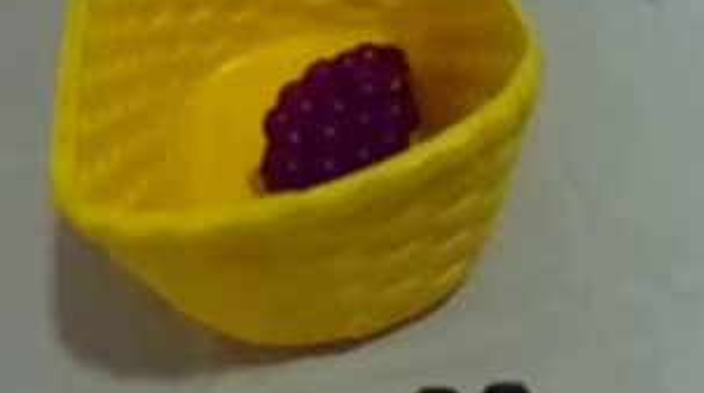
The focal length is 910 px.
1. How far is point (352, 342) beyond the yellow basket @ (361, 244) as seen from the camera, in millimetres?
70 millimetres
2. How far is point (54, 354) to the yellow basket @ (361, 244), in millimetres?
187 millimetres
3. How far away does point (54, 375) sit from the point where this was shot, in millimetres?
412 millimetres
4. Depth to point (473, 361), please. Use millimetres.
376 millimetres
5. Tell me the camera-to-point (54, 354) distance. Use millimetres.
420 millimetres
